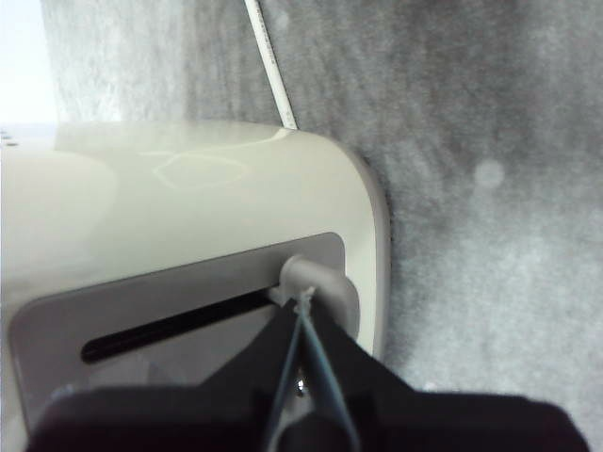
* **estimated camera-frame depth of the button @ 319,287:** 13 cm.
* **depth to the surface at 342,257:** 17 cm.
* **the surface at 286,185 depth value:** 16 cm.
